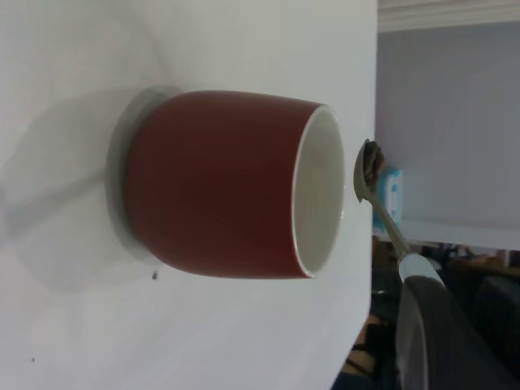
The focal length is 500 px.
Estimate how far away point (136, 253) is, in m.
0.250
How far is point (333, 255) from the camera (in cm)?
57.2
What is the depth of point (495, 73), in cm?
129.2
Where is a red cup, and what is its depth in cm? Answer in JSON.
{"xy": [236, 176], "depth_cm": 20.4}
